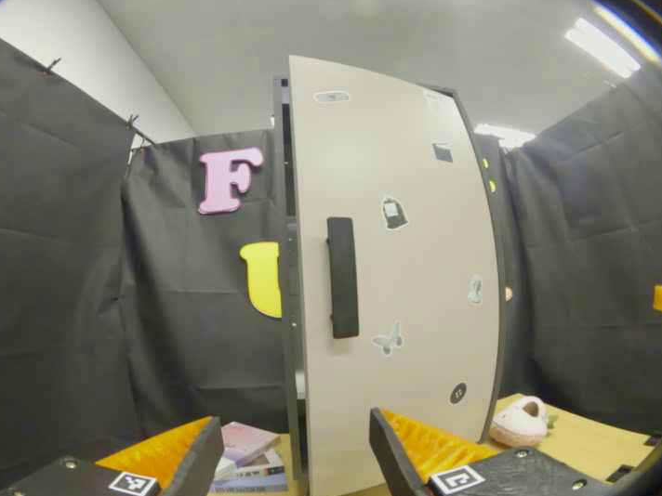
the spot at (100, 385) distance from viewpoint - 72.0 centimetres.
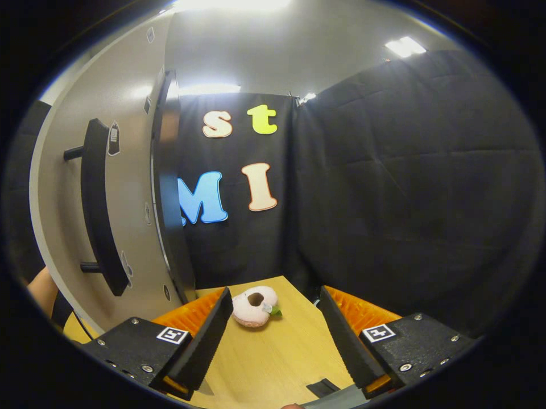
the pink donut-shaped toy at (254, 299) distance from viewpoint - 50.2 centimetres.
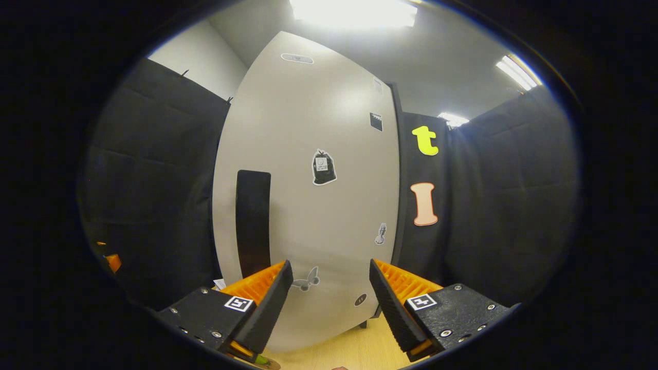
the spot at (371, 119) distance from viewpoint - 27.1 centimetres.
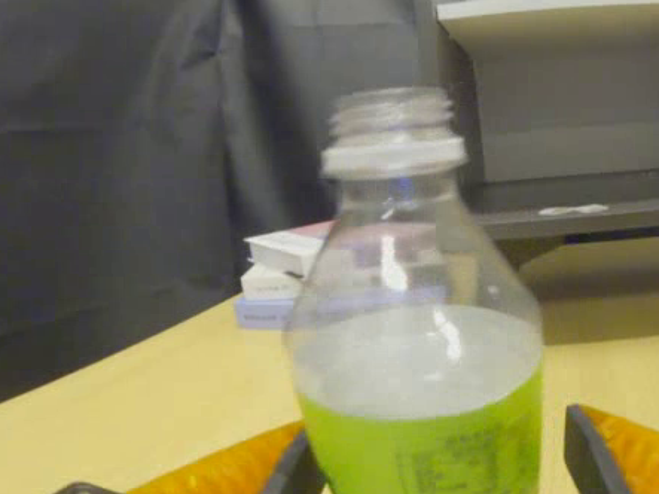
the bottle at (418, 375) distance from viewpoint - 10.0 centimetres.
